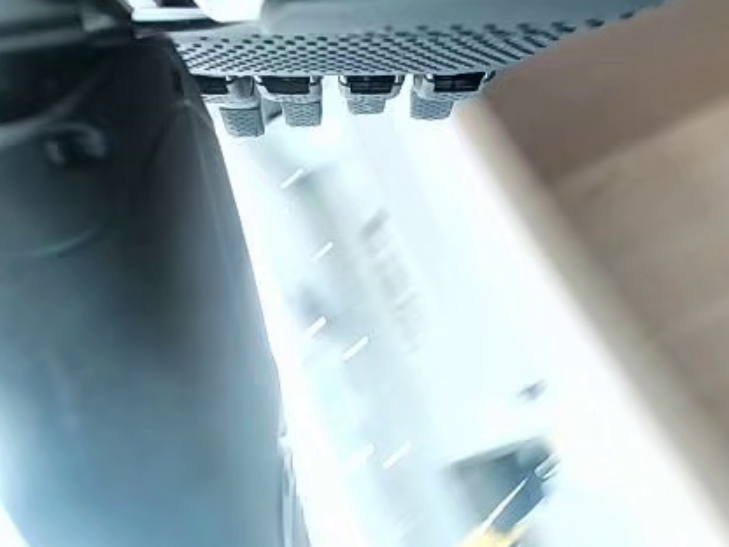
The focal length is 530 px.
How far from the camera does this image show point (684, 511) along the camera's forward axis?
0.618ft

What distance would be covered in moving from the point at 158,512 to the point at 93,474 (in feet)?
0.04

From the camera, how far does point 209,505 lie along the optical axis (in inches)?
2.92

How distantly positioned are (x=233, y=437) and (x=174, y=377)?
1.6 centimetres

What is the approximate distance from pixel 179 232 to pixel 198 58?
0.104ft

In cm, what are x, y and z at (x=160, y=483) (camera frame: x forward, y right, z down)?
(6.8, -2.6, 2.6)

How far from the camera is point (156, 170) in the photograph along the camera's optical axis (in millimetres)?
53

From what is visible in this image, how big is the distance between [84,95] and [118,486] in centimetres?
4.7

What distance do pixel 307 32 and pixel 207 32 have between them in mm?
12

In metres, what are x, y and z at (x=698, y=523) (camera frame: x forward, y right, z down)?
(0.186, 0.112, 0.083)

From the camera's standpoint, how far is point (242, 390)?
0.242ft

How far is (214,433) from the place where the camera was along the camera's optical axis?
7.0 centimetres

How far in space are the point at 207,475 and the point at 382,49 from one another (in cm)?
6.3

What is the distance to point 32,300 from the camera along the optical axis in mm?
51

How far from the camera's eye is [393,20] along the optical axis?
0.06 metres

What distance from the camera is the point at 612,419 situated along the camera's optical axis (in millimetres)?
197

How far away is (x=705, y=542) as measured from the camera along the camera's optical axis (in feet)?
0.60

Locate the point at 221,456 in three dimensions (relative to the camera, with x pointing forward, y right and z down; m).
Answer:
(0.072, -0.019, 0.024)
